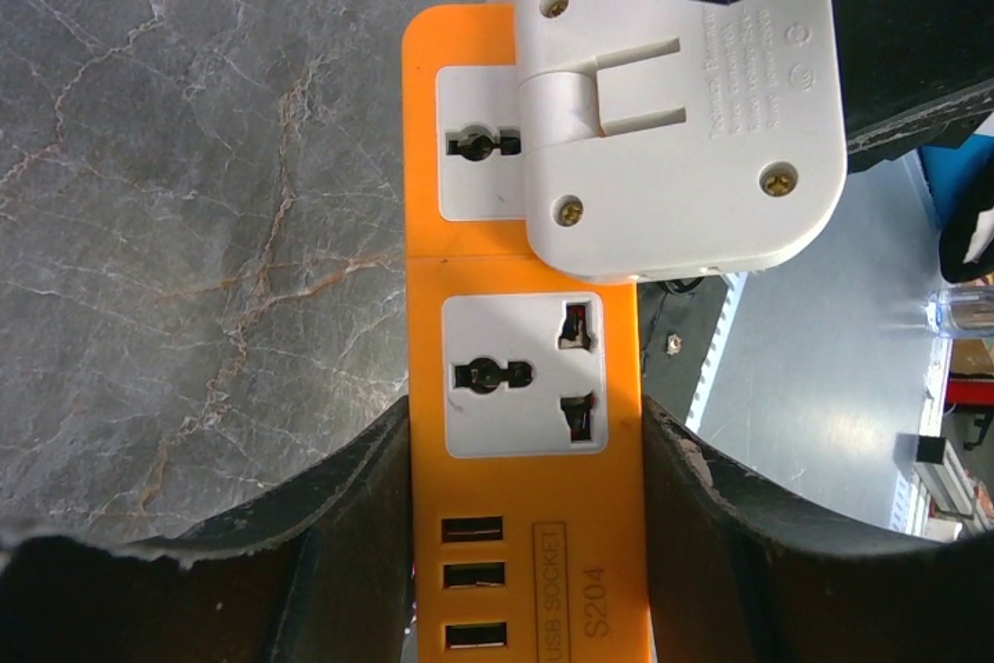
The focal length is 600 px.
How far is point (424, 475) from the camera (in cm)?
12.1
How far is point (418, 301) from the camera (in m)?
0.122
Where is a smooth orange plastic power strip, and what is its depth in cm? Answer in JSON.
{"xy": [569, 601], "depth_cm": 12.2}
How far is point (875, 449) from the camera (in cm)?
53.3
